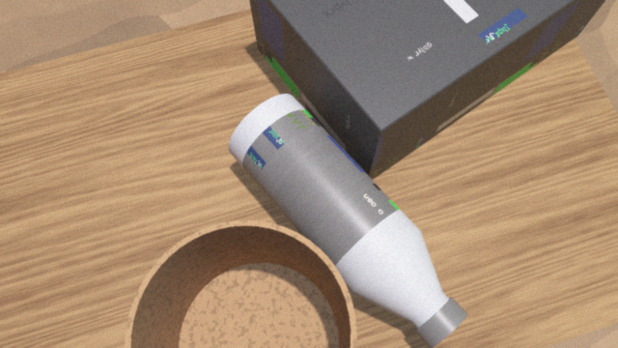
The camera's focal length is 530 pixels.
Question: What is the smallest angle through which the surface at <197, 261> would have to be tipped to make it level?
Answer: 89 degrees

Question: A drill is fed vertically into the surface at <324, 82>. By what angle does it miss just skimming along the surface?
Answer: 0 degrees

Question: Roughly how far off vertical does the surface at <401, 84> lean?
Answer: 90 degrees

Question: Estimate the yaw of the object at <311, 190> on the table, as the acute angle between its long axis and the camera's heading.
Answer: 39 degrees

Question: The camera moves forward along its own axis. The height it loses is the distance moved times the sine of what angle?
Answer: 69 degrees

